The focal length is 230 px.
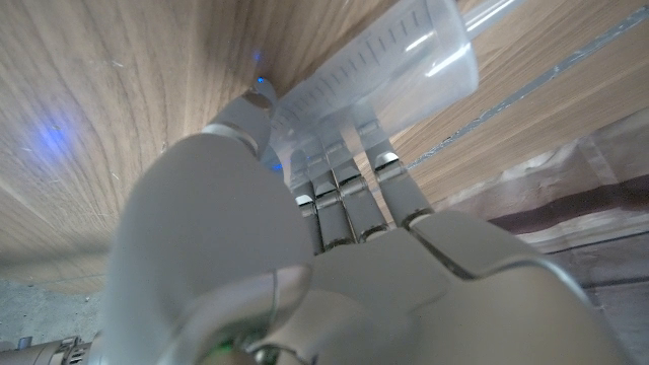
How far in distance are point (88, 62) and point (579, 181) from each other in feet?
1.825

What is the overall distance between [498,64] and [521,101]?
0.255 ft

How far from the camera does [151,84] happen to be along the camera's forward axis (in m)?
0.117

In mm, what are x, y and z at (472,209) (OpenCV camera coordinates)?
(310, 40, 462)

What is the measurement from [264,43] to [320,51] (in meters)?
0.030

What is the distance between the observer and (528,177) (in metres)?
0.401

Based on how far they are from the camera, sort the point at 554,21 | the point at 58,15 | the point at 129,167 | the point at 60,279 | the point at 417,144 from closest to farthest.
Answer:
the point at 58,15, the point at 554,21, the point at 129,167, the point at 417,144, the point at 60,279

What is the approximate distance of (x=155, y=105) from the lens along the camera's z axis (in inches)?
5.09

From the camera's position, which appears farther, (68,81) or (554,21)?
(554,21)

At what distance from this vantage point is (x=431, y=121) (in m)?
0.202

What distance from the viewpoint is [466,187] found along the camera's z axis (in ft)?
1.385

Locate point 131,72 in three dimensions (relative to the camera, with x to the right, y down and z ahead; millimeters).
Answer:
(-91, -51, 110)

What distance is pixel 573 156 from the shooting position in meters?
0.359

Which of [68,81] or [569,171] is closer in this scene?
[68,81]

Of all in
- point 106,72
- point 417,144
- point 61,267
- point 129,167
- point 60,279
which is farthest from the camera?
point 60,279

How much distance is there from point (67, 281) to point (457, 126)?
67.5 cm

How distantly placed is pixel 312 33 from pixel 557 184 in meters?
0.468

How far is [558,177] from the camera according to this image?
368 millimetres

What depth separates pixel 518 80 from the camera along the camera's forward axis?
0.588 feet

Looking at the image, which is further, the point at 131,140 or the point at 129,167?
the point at 129,167

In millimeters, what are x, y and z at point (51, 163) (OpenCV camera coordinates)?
(-179, -15, 152)

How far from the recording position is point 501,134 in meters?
0.259

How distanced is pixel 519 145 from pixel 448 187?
118 mm
